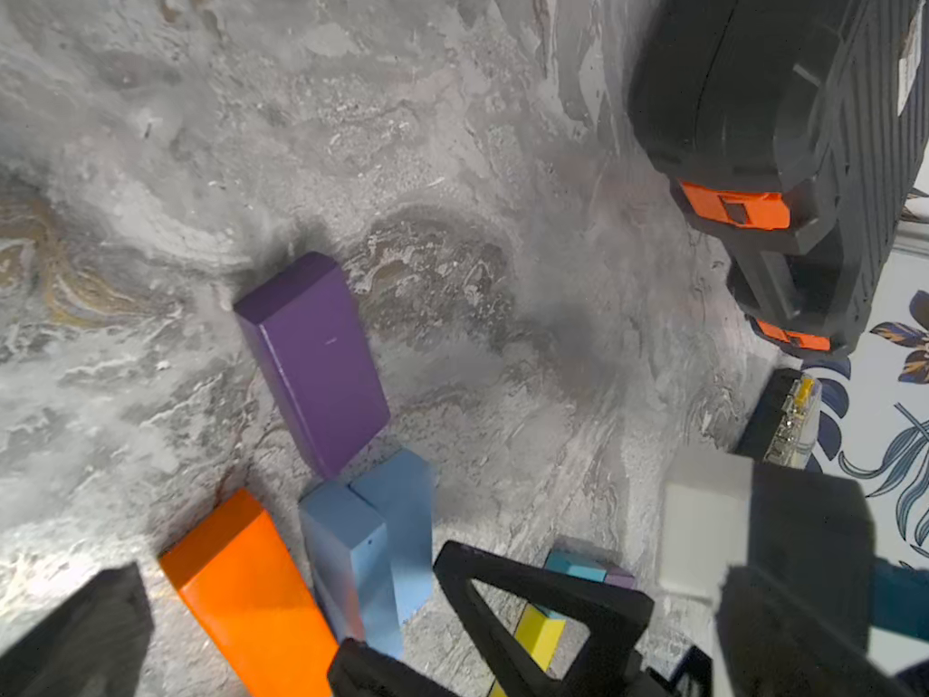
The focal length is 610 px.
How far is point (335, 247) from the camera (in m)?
0.19
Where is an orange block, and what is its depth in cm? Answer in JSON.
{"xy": [231, 571], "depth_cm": 16.9}
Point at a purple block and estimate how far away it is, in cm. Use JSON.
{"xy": [297, 315], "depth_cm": 16.5}
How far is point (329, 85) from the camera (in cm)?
17.2
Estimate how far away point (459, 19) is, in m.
0.20
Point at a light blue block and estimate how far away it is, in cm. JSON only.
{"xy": [394, 488], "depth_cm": 21.6}
